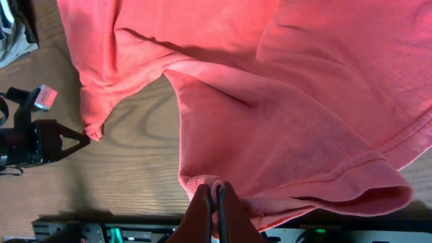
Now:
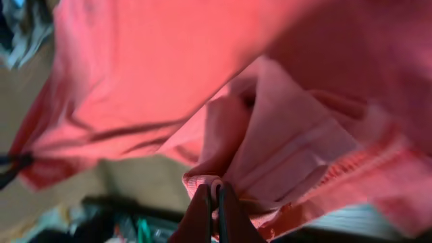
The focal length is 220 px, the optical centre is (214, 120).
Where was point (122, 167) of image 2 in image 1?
[97, 179]
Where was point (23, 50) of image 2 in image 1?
out of view
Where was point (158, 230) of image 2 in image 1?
[131, 237]
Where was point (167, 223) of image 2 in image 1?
[143, 228]
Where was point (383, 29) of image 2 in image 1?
[302, 76]
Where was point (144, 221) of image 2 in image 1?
[117, 230]
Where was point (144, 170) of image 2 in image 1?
[122, 179]
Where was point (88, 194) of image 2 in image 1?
[43, 214]
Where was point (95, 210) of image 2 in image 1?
[56, 227]
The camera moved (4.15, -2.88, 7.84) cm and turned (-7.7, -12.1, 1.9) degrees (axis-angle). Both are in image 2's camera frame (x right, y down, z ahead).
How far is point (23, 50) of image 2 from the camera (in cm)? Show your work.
Match in image 1: out of view, so can't triangulate
Estimated depth ~ 54.5 cm
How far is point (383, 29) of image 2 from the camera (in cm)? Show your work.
Match in image 1: (302, 76)
Lens distortion: small
With the camera's turn undone = (302, 76) rotated by (7.7, 12.1, -1.9) degrees = (365, 32)
Disparity in x = 365 - 383 = -18 px
Pixels from centre = 365 - 214 = 151 px
Depth = (focal length * move right - pixels from centre * move ahead) / disparity = (220 * 4.15 - 151 * 7.84) / (-18) = (913 - 1183.84) / (-18) = -270.84 / (-18) = 15.0 cm
